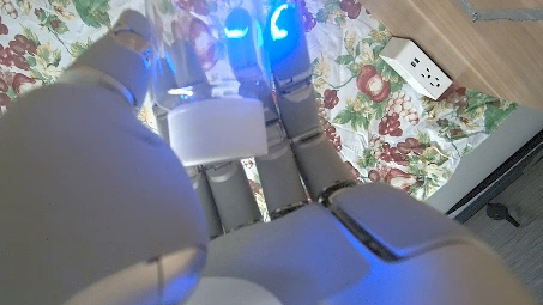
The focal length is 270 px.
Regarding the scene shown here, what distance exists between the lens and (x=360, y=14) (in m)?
0.607

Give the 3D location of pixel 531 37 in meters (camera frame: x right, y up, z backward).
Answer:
(0.282, 0.116, -0.336)

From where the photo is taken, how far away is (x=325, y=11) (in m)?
0.596

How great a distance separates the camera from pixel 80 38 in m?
0.531

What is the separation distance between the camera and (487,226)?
1.694 m

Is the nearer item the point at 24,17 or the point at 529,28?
the point at 529,28

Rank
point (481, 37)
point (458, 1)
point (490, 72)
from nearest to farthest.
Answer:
point (458, 1) → point (481, 37) → point (490, 72)

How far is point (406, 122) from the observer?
0.695m

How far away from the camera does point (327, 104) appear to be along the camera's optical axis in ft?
2.171

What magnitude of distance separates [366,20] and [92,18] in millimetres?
580

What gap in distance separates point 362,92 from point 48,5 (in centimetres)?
70.4

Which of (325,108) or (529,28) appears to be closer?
(529,28)

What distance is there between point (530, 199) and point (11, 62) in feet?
7.389

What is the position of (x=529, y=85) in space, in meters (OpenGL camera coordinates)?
(0.361, 0.087, -0.433)

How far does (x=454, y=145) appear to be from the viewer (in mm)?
692

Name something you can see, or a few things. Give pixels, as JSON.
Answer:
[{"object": "clear bottle", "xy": [203, 7]}, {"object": "white cap", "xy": [215, 133]}]

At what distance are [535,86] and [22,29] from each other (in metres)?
0.912

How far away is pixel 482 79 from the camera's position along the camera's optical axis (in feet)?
1.707
